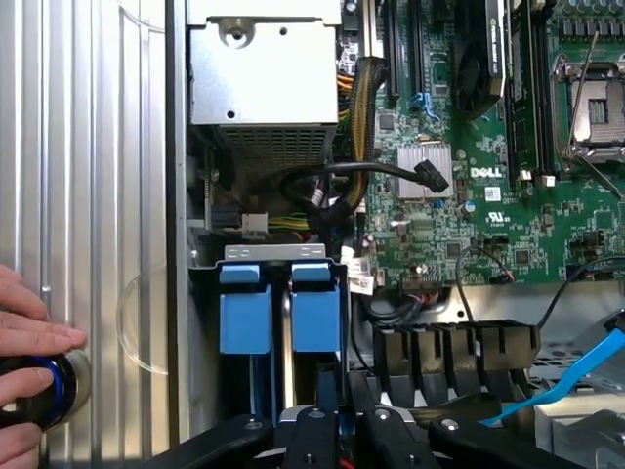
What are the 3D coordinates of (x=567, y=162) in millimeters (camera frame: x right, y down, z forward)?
(219, -65, 325)

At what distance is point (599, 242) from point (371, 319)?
204 mm

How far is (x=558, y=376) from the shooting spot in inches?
10.67

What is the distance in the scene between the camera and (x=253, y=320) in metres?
0.169

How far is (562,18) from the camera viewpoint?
331 millimetres

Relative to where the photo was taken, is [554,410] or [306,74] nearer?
[306,74]

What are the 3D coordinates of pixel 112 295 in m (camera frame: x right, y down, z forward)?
(-0.170, 0.048, 0.326)

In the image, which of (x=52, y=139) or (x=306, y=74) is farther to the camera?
(x=52, y=139)

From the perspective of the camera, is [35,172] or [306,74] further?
[35,172]

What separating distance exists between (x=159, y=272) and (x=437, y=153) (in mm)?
253

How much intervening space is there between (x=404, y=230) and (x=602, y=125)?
19.7 cm

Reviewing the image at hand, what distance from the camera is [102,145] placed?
33.2 centimetres

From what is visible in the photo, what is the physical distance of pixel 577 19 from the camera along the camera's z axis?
0.332 metres

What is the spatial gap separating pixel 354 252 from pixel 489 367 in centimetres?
11.1

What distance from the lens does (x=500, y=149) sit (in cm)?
32.5

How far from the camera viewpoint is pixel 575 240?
32.5 centimetres

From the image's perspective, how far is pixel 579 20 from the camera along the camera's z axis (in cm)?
33.2

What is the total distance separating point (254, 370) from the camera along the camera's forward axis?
0.193 meters

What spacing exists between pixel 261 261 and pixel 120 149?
9.19 inches

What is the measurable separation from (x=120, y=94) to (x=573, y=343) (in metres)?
0.451

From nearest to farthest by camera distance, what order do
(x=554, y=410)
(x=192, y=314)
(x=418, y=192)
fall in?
(x=192, y=314), (x=554, y=410), (x=418, y=192)

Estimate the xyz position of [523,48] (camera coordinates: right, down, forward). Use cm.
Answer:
(17.1, -15.3, 30.6)

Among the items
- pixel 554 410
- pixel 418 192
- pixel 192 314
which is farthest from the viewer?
pixel 418 192
